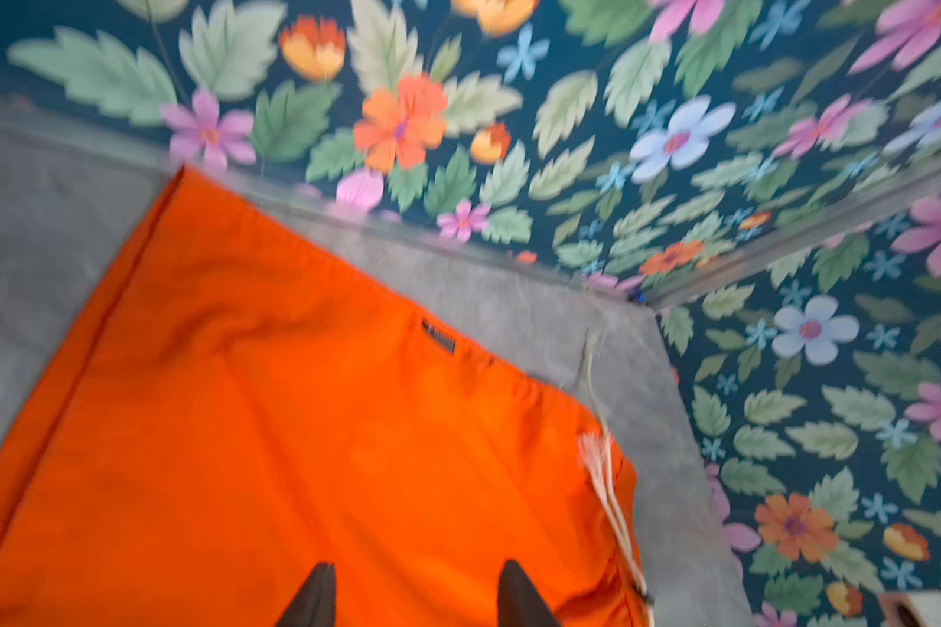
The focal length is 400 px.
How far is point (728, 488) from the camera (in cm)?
63.8
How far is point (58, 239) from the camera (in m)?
0.217
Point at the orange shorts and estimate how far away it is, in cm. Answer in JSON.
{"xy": [263, 421], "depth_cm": 24.7}
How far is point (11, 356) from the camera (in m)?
0.191
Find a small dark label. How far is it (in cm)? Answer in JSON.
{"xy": [432, 330], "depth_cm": 35.8}
